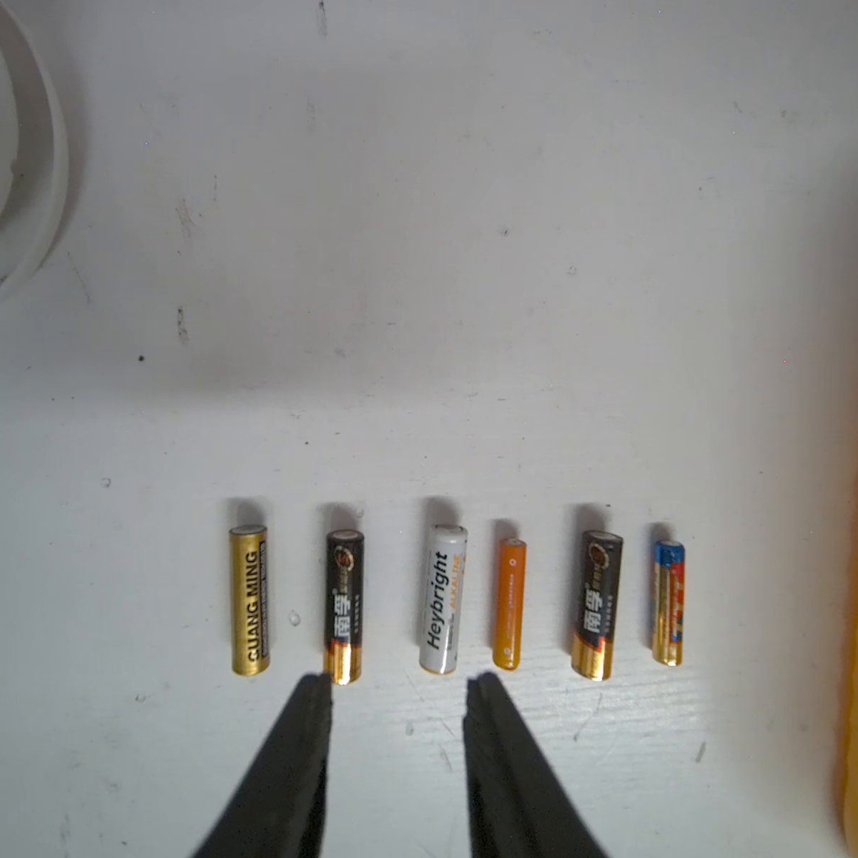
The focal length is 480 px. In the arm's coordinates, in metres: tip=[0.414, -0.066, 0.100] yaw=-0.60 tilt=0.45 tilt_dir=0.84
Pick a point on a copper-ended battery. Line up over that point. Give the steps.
Copper-ended battery: at (602, 546)
Spot straight below the gripper: (389, 557)
Error right in the image ≈ 0.076 m
Error up in the image ≈ 0.006 m
Image right, in the arm's axes = (cos(yaw), sin(yaw)) = (cos(-0.60), sin(-0.60)) = (0.825, -0.565)
Image up, in the arm's axes = (-sin(yaw), cos(yaw)) = (0.565, 0.825)
Move = error right · image right + error up · image up = 0.076 · (0.825, -0.565) + 0.006 · (0.565, 0.825) = (0.066, -0.038) m
New position = tip + move = (0.414, -0.066) + (0.066, -0.038) = (0.480, -0.104) m
Length of the move = √(0.066² + (-0.038)²) = 0.076 m
Lined up before the move (within 0.02 m)? 0.076 ≥ 0.02, so no
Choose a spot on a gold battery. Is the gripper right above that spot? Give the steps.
Gold battery: at (244, 538)
Spot straight below the gripper: (389, 557)
Error right in the image ≈ -0.051 m
Error up in the image ≈ 0.010 m
Image right, in the arm's axes = (cos(yaw), sin(yaw)) = (cos(-0.60), sin(-0.60)) = (0.825, -0.565)
Image up, in the arm's axes = (-sin(yaw), cos(yaw)) = (0.565, 0.825)
Move = error right · image right + error up · image up = -0.051 · (0.825, -0.565) + 0.010 · (0.565, 0.825) = (-0.036, 0.037) m
New position = tip + move = (0.414, -0.066) + (-0.036, 0.037) = (0.378, -0.029) m
Length of the move = √((-0.036)² + 0.037²) = 0.052 m
Lined up (within 0.02 m)? 0.052 ≥ 0.02, so no
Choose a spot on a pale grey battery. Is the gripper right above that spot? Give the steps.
Pale grey battery: at (444, 564)
Spot straight below the gripper: (389, 557)
Error right in the image ≈ 0.019 m
Error up in the image ≈ 0.001 m
Image right, in the arm's axes = (cos(yaw), sin(yaw)) = (cos(-0.60), sin(-0.60)) = (0.825, -0.565)
Image up, in the arm's axes = (-sin(yaw), cos(yaw)) = (0.565, 0.825)
Move = error right · image right + error up · image up = 0.019 · (0.825, -0.565) + 0.001 · (0.565, 0.825) = (0.016, -0.010) m
New position = tip + move = (0.414, -0.066) + (0.016, -0.010) = (0.430, -0.076) m
Length of the move = √(0.016² + (-0.010)²) = 0.019 m
Lined up (within 0.02 m)? 0.019 < 0.02, so yes
